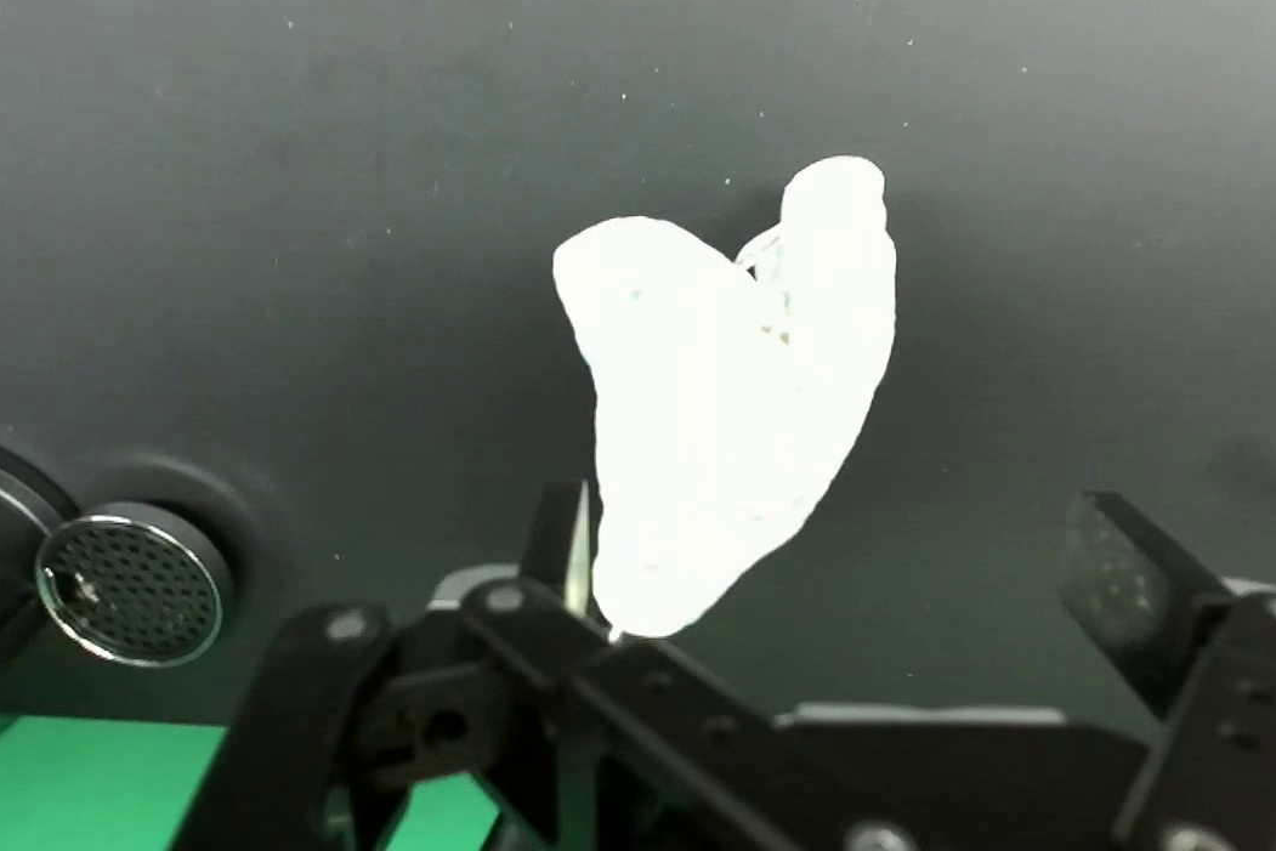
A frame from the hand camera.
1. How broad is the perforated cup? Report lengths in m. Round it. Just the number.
0.09
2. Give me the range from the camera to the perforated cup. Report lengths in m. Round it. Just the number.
0.45
